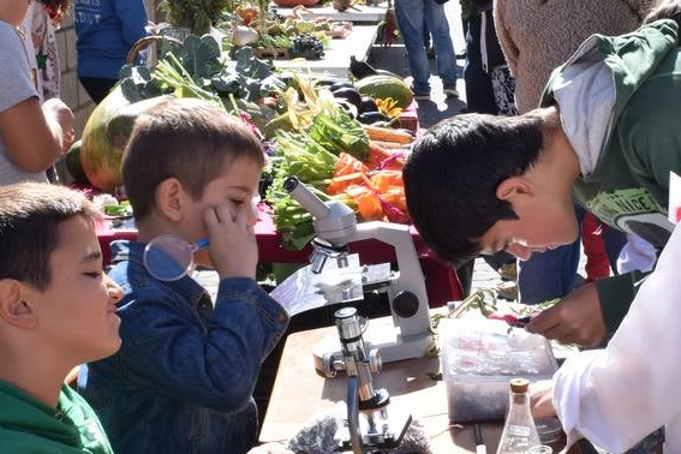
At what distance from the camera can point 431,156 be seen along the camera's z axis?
272 cm

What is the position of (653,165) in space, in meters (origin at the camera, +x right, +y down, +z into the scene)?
(0.61, -0.12, 2.63)

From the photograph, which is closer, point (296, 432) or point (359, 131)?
point (296, 432)

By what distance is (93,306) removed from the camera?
2.28 m

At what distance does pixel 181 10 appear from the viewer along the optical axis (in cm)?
978

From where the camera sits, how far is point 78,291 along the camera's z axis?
227 cm

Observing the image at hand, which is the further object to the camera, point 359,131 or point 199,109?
point 359,131

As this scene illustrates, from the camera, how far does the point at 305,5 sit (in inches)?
723

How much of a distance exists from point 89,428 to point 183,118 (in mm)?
806

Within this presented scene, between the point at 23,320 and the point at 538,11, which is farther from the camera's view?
the point at 538,11

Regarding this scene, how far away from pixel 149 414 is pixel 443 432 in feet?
2.11

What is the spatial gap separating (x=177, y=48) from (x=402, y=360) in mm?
4361

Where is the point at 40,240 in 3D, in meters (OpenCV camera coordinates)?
(-0.48, 0.02, 2.24)

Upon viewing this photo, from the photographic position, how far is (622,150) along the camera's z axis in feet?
8.74

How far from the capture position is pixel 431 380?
3083 mm

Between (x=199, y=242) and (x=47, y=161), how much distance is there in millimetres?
1203

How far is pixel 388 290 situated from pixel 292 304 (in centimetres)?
39

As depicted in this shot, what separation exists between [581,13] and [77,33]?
3.48 metres

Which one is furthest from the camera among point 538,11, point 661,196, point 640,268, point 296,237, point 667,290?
point 538,11

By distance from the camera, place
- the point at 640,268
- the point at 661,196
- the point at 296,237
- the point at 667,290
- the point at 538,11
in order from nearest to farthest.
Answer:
the point at 667,290, the point at 661,196, the point at 640,268, the point at 296,237, the point at 538,11

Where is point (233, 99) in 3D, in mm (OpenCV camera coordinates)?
(-490, -591, 6377)

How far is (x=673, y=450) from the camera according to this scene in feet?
7.58

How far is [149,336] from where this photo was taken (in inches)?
108
